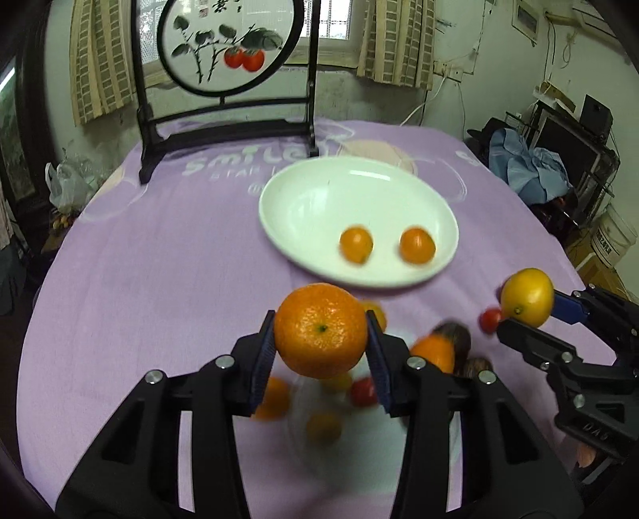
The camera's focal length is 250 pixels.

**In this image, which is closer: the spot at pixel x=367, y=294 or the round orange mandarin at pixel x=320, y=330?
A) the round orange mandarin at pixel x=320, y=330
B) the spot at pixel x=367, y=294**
A

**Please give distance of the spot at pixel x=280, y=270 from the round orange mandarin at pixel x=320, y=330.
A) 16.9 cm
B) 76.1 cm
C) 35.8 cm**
A

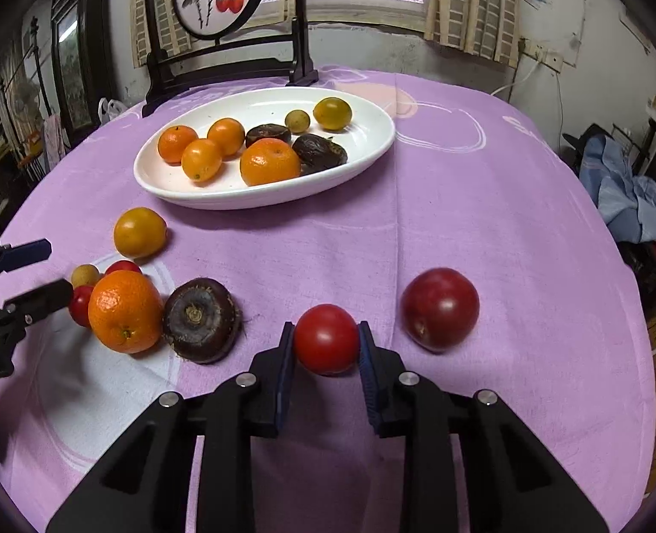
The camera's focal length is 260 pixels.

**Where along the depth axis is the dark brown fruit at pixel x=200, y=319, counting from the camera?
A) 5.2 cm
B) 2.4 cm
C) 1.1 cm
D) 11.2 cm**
D

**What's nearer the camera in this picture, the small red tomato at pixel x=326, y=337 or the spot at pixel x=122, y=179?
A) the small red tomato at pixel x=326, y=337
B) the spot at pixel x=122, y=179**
A

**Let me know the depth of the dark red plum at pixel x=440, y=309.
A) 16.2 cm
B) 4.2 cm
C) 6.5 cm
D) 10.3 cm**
D

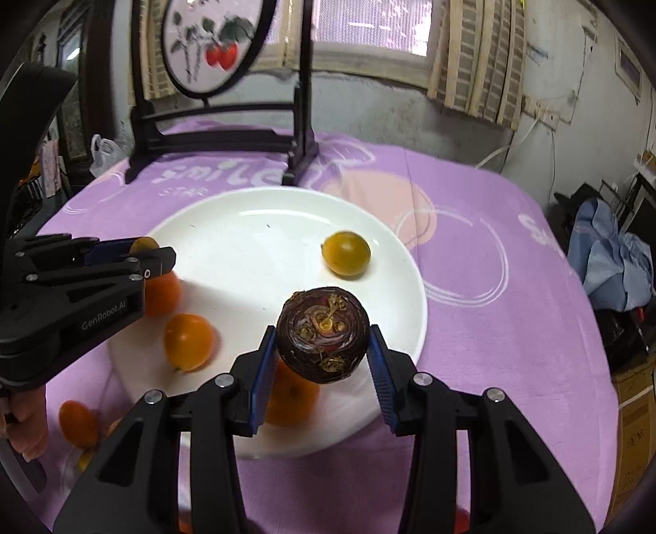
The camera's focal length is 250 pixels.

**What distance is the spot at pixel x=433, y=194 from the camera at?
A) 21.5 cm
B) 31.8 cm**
B

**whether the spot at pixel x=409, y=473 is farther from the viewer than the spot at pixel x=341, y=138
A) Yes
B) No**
B

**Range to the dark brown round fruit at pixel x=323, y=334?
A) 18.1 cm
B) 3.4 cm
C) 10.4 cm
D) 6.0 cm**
C

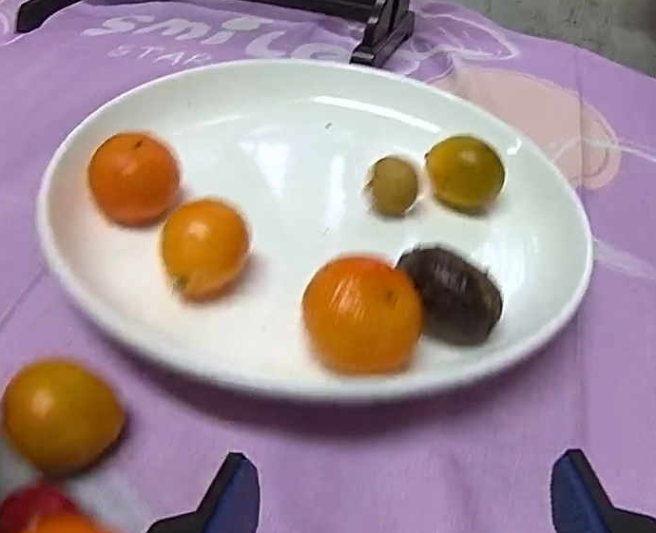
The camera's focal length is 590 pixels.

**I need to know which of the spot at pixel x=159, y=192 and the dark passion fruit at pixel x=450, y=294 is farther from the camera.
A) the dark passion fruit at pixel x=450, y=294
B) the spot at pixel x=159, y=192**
B

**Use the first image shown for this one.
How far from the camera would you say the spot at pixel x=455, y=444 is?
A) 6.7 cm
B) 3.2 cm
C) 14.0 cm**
C

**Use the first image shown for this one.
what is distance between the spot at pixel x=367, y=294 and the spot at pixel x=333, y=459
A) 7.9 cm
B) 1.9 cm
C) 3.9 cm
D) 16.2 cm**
D

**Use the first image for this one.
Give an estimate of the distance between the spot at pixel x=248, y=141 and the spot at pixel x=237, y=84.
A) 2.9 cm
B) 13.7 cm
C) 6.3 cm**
B

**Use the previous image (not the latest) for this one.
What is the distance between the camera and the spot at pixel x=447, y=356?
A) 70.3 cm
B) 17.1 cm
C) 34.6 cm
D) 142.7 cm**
B

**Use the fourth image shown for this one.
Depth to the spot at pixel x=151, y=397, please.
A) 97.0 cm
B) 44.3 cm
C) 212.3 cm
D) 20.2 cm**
D

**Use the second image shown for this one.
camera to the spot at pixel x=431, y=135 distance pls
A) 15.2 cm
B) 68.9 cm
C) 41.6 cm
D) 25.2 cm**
D

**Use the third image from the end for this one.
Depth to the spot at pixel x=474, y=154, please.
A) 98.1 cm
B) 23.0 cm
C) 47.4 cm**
B

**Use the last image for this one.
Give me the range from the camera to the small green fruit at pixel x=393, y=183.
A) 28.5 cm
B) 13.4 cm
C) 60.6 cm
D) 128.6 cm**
A

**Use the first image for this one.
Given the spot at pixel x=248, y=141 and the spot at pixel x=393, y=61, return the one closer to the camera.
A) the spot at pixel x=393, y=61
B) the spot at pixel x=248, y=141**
B

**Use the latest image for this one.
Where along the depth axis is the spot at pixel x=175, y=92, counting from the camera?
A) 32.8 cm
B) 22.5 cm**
A

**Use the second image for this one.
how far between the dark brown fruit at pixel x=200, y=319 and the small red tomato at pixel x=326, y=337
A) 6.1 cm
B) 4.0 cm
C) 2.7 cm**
A

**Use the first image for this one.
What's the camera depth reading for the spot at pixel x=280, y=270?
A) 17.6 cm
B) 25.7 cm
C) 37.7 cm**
B

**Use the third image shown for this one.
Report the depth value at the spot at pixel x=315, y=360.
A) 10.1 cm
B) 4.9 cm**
A

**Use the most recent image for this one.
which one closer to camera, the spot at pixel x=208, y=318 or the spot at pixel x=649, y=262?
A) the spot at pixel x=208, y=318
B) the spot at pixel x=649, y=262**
A

